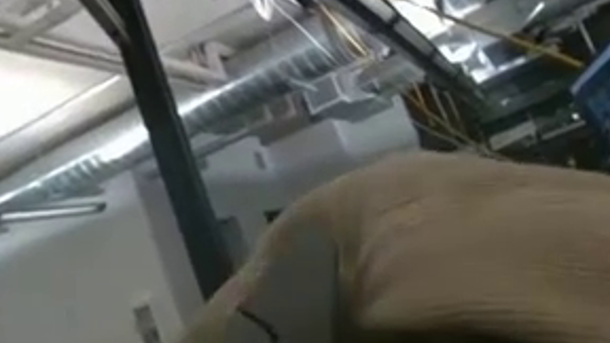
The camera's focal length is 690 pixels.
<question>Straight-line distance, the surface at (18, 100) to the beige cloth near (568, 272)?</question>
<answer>approximately 15.3 ft</answer>
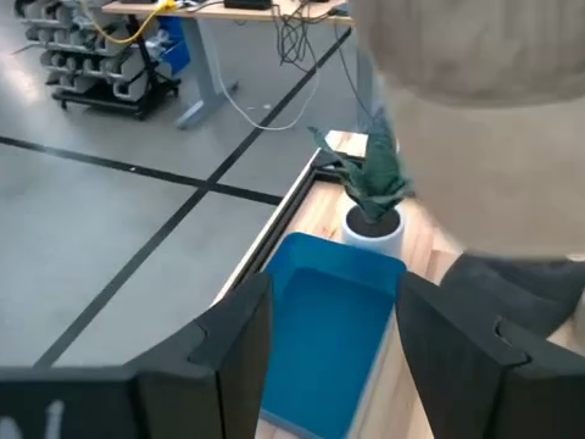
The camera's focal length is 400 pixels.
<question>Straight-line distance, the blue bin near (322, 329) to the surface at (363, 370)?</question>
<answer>approximately 0.3 ft</answer>
